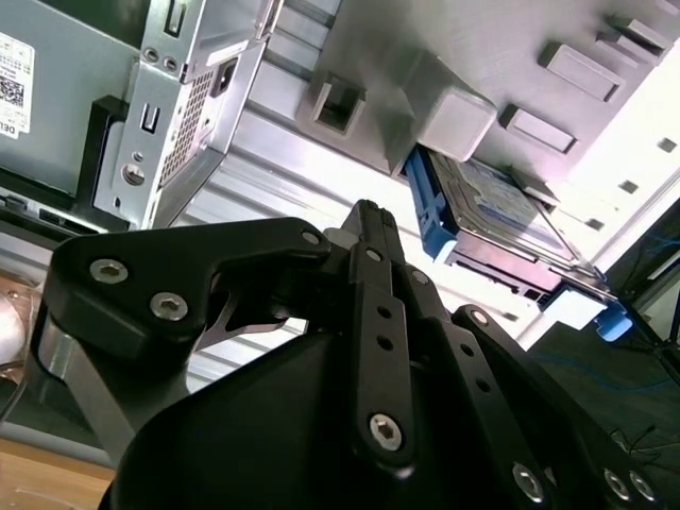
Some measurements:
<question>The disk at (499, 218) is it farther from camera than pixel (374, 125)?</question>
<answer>no</answer>
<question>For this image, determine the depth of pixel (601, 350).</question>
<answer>It's 1.522 meters away.</answer>
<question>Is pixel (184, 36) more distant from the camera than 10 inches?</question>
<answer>no</answer>
